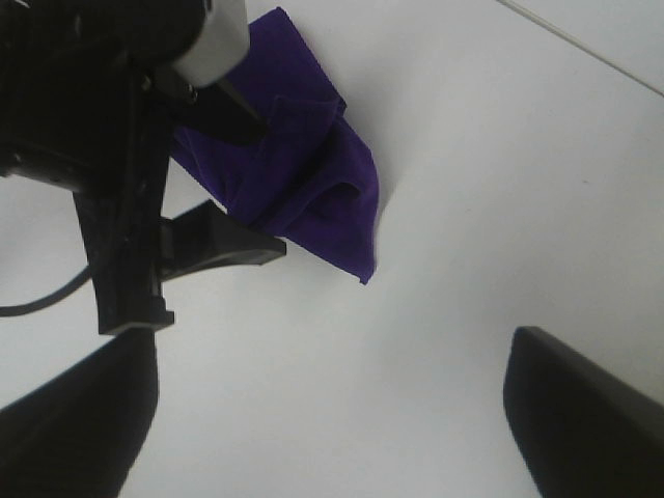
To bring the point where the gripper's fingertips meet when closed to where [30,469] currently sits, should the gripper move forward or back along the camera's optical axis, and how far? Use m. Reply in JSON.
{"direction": "back", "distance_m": 0.049}

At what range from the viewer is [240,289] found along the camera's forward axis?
376mm

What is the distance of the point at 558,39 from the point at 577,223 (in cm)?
12.9

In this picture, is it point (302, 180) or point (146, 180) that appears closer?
point (146, 180)

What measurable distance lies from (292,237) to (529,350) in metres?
0.25

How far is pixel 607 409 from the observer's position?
8.4cm

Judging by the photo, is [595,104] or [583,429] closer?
[583,429]

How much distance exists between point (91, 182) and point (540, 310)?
29.2 cm

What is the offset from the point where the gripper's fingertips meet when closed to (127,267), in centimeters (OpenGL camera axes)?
(-7.8, 1.8, -7.7)

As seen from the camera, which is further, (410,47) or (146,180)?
(410,47)

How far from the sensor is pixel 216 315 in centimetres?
37.6

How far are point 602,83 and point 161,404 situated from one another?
1.258 feet

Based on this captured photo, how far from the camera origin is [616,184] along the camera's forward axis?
0.36m

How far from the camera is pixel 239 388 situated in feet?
1.22

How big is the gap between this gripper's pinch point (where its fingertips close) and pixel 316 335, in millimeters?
253

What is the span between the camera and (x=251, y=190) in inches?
13.24

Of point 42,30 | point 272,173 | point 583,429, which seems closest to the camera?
point 583,429

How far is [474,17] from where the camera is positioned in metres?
0.37

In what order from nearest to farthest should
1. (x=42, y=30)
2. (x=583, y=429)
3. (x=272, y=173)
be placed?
1. (x=583, y=429)
2. (x=42, y=30)
3. (x=272, y=173)

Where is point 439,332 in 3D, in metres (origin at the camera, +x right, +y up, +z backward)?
(0.075, -0.071, -0.362)

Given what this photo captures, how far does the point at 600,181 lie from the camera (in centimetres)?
35.9

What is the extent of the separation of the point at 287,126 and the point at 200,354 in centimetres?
17.5

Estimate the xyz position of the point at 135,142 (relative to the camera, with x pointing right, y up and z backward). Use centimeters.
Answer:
(-7.6, 3.4, -20.1)

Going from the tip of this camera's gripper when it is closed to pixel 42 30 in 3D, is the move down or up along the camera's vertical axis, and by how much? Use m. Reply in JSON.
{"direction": "up", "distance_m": 0.100}

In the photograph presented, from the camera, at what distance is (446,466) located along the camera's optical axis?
35.9cm

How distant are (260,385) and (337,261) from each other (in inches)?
4.14

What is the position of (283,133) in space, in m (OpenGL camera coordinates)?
(-0.031, 0.062, -0.331)
